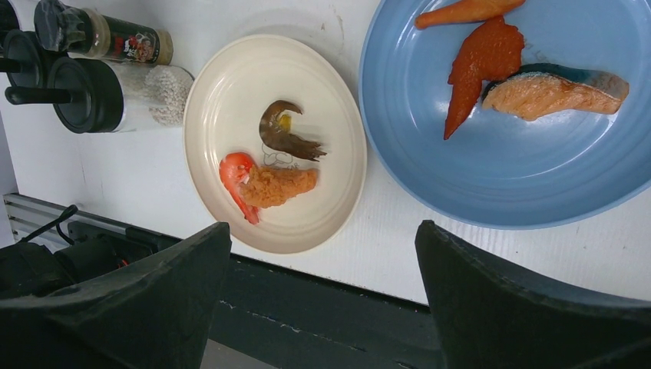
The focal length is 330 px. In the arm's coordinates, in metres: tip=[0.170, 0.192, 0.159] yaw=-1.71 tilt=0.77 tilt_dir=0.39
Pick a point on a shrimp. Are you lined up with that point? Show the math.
Shrimp: pixel (283, 141)
Where the gripper would land, going straight down: (393, 178)
Offset right in the image ~ -0.109 m
Offset up in the image ~ 0.021 m
Image right, in the arm's axes = (cos(yaw), sin(yaw)) = (cos(-1.71), sin(-1.71)) = (-0.139, -0.990)
Image up, in the arm's axes = (-sin(yaw), cos(yaw)) = (0.990, -0.139)
Move = offset right * image right + offset up * image up = -0.109 * (-0.139, -0.990) + 0.021 * (0.990, -0.139) = (0.036, 0.105) m
Target = tip + move = (0.170, 0.192) + (0.036, 0.105) = (0.206, 0.297) m
Length of the move = sqrt(0.036**2 + 0.105**2) = 0.111 m
Lined up (within 0.02 m)? 0.111 >= 0.02, so no
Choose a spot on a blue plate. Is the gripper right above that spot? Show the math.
Blue plate: pixel (520, 174)
Where the gripper would land, going straight down: (393, 178)
Offset right in the image ~ 0.086 m
Offset up in the image ~ 0.005 m
Image right, in the arm's axes = (cos(yaw), sin(yaw)) = (cos(-1.71), sin(-1.71)) = (-0.139, -0.990)
Image up, in the arm's axes = (-sin(yaw), cos(yaw)) = (0.990, -0.139)
Move = offset right * image right + offset up * image up = 0.086 * (-0.139, -0.990) + 0.005 * (0.990, -0.139) = (-0.007, -0.086) m
Target = tip + move = (0.170, 0.192) + (-0.007, -0.086) = (0.163, 0.106) m
Length of the move = sqrt((-0.007)**2 + (-0.086)**2) = 0.086 m
Lined up (within 0.02 m)? 0.086 >= 0.02, so no
